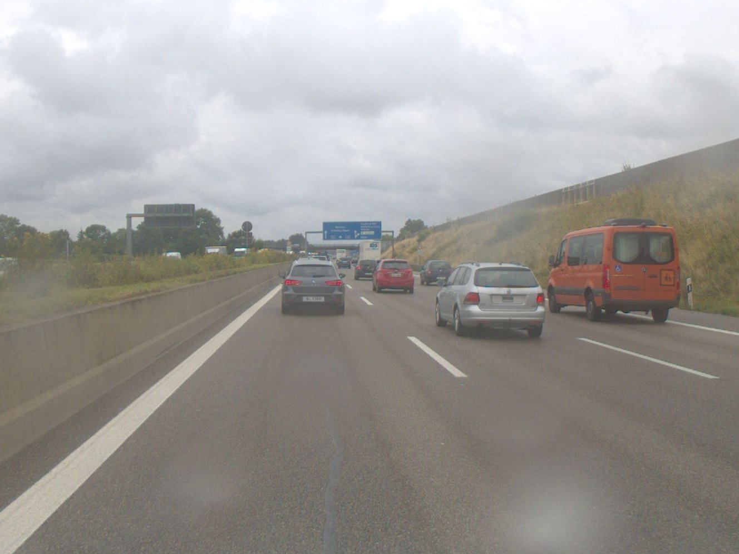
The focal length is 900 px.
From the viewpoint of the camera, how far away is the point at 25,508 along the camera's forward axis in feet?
17.6

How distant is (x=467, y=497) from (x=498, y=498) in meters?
0.20

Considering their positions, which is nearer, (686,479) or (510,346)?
(686,479)

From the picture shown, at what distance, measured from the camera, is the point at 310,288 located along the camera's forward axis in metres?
22.6

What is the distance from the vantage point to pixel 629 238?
2150cm

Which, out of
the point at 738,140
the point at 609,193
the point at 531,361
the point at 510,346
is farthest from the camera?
the point at 609,193

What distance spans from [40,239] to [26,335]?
6803mm

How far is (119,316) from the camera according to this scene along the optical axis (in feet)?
36.3

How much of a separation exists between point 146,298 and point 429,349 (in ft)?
16.3

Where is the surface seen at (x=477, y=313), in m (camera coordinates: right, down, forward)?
(1.98, 0.64, 16.64)

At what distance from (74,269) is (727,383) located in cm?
1106

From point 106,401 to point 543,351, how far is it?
8.63 metres

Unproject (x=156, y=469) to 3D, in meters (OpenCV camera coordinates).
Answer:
(-1.53, 1.32, 6.41)

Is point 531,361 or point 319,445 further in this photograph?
point 531,361

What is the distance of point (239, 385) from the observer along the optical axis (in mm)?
10635

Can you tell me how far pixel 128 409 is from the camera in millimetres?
8835

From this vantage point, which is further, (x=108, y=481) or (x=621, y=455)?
(x=621, y=455)

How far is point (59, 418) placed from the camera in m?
7.84

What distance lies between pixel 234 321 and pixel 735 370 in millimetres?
11698

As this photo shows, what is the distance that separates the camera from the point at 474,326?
17.0 meters

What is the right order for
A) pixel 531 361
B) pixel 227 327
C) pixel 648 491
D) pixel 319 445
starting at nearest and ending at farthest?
pixel 648 491, pixel 319 445, pixel 531 361, pixel 227 327

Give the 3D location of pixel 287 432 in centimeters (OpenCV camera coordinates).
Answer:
(-72, 130, 790)

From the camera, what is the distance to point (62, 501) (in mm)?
5549
